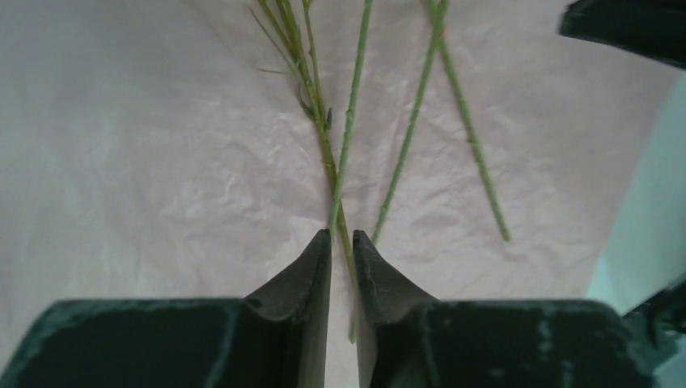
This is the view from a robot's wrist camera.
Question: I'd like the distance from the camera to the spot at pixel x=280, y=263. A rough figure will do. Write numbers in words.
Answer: Two hundred fifty-five millimetres.

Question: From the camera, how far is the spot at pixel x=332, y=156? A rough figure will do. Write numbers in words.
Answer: Two hundred forty-three millimetres.

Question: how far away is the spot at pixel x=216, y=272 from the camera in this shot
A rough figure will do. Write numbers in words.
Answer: Two hundred forty-five millimetres.

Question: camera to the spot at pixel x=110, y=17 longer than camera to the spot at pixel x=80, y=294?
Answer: Nope.

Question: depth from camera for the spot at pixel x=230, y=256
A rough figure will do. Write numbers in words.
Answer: Two hundred forty-four millimetres.

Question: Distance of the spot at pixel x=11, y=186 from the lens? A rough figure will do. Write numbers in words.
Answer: One hundred ninety-eight millimetres.

